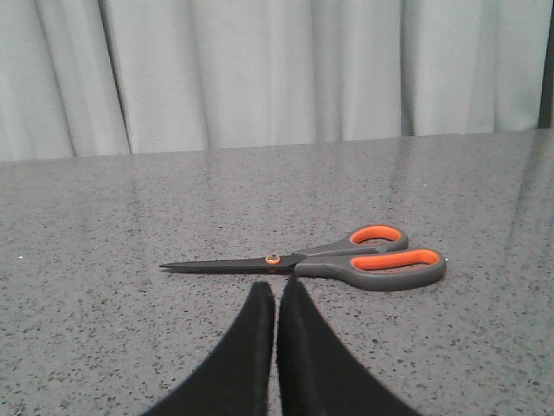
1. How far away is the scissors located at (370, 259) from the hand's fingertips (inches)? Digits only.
7.7
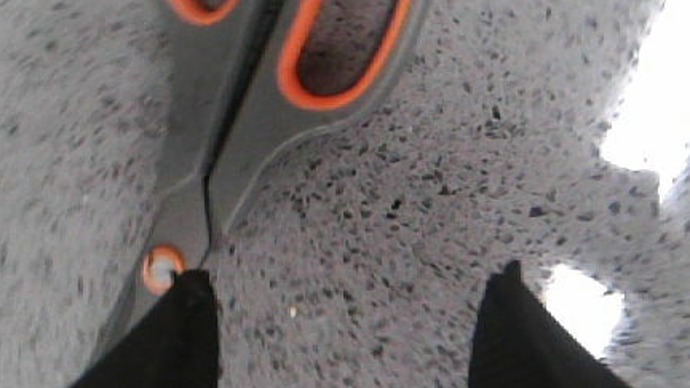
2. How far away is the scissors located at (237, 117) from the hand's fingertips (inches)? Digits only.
3.5
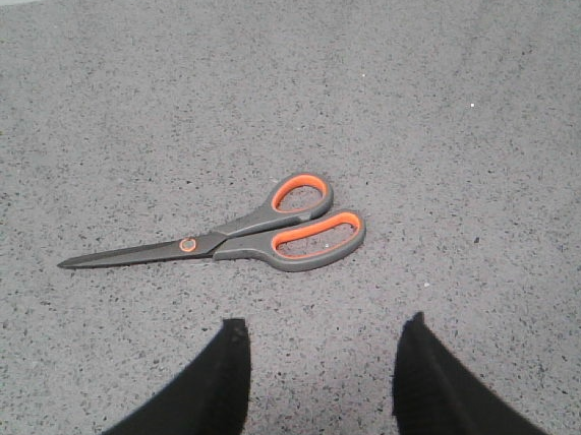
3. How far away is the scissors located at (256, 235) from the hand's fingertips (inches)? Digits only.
8.9
